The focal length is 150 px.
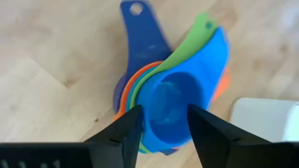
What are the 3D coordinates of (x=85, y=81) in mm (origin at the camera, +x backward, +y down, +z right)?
(-159, -5, -69)

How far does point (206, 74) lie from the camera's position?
0.128 metres

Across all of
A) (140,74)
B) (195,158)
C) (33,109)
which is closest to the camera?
(140,74)

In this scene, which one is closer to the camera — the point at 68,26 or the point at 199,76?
the point at 199,76

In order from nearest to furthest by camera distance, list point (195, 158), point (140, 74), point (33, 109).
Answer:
point (140, 74)
point (33, 109)
point (195, 158)

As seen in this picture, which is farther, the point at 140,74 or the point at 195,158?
the point at 195,158

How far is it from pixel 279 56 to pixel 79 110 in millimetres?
360

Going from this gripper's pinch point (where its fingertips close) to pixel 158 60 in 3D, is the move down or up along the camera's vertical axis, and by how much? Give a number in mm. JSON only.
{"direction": "up", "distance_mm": 41}

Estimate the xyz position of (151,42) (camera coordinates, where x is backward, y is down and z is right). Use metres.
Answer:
(-0.139, -0.039, 0.000)

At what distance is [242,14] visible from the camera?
0.239 metres

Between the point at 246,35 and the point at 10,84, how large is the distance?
1.037ft

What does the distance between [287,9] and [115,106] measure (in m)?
0.359

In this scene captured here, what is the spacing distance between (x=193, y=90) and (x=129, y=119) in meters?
0.070

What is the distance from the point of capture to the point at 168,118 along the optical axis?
0.132 metres

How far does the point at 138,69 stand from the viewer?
130mm

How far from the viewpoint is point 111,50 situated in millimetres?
166

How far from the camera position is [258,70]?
270 millimetres

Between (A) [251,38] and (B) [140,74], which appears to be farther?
(A) [251,38]

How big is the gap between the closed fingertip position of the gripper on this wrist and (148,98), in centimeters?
1.5

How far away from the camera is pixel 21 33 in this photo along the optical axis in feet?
0.438

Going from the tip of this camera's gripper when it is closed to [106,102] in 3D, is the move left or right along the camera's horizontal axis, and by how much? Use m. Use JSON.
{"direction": "left", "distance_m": 0.060}

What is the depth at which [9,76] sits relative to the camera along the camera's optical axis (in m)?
0.133

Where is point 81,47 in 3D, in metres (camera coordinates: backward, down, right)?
(-0.154, -0.039, -0.071)

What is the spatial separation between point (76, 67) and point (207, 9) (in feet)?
0.620

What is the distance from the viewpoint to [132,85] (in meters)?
0.120

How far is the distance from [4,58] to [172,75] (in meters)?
0.146

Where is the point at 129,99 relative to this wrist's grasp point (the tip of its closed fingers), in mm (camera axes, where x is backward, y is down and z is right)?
(-7, -9, -26)
